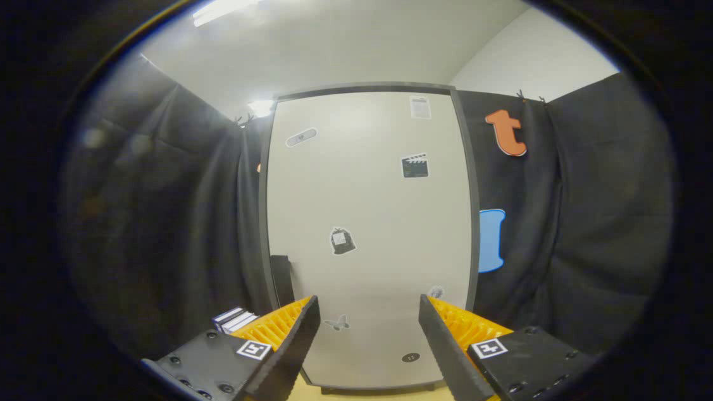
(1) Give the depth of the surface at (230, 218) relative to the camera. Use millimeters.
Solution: Approximately 972 millimeters.
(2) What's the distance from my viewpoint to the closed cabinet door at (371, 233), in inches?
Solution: Approximately 12.8 inches.
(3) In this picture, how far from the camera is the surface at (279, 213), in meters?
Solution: Approximately 0.343 meters.
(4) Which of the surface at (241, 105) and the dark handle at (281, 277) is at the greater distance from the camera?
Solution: The surface at (241, 105).
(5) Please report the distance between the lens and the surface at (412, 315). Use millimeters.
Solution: Approximately 306 millimeters.
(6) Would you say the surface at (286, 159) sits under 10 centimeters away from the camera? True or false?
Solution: False.
